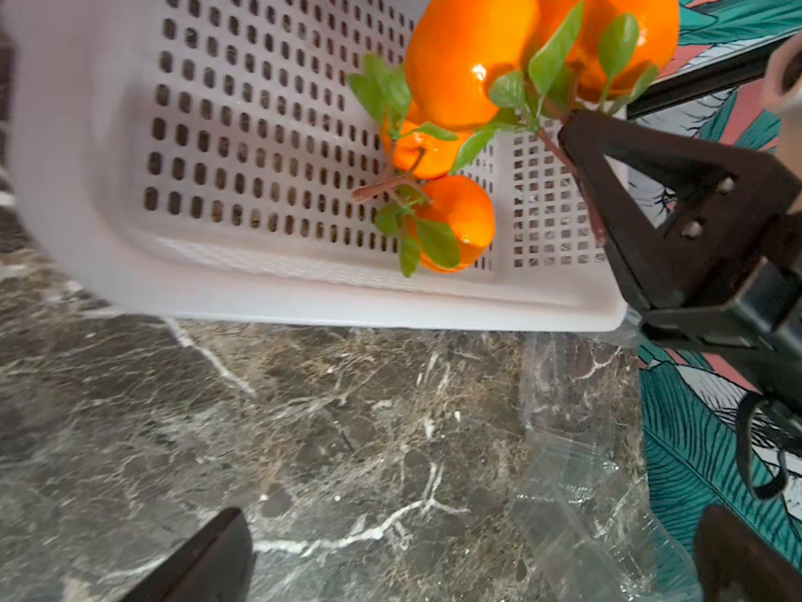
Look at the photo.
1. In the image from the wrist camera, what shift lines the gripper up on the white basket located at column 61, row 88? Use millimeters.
left: 103 mm / up: 75 mm
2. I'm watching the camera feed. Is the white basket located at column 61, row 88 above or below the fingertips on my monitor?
above
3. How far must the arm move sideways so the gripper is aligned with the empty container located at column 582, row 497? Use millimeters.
right: 121 mm
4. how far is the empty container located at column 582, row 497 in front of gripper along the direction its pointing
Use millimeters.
~268 mm
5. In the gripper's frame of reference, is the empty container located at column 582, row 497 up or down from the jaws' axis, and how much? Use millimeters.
down: 330 mm
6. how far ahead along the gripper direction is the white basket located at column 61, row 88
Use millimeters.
~60 mm
